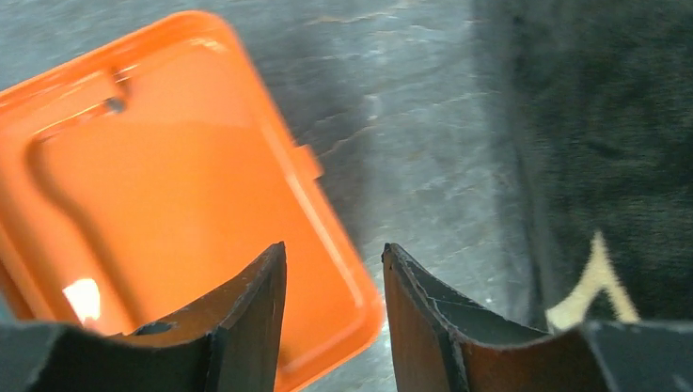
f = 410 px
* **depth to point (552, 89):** 8.9 inches
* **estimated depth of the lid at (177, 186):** 9.4 inches
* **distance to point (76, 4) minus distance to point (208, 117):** 2.9 inches
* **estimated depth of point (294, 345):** 9.4 inches
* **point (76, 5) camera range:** 12.6 inches
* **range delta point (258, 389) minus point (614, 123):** -3.9 inches
